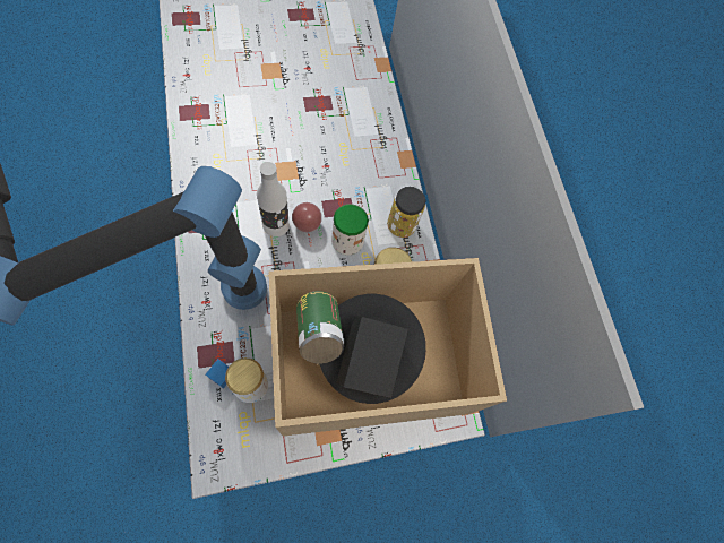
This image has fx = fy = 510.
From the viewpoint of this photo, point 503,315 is 139.3 cm away.
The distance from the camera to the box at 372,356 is 87.3 cm.
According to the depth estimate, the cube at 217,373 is 99.0 cm from the camera.
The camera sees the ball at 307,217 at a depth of 110.2 cm.
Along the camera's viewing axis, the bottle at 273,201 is 101.0 cm out.
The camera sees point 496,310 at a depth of 144.3 cm.
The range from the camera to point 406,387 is 93.8 cm.
